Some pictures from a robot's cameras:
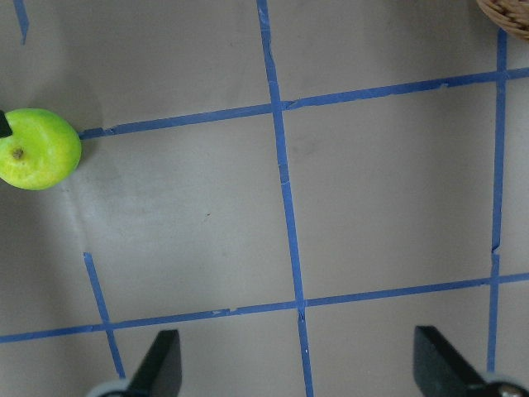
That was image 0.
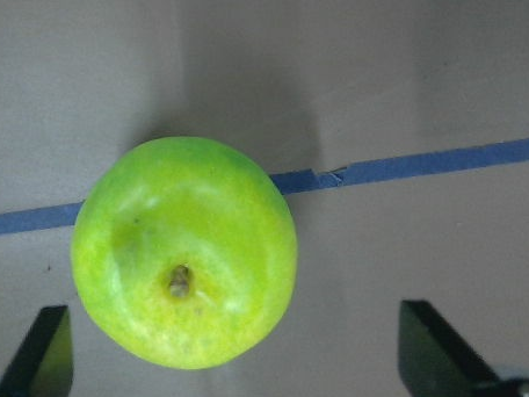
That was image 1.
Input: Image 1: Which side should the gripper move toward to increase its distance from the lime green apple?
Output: right
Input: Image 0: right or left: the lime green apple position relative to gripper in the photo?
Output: left
